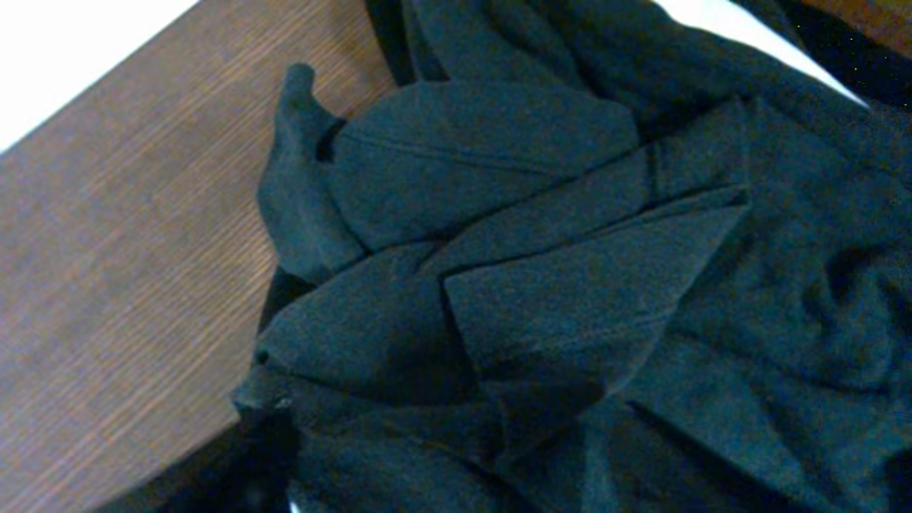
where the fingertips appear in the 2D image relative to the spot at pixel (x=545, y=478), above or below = above
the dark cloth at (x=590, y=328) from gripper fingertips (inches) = 1.7
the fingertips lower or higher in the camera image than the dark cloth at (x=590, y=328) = lower
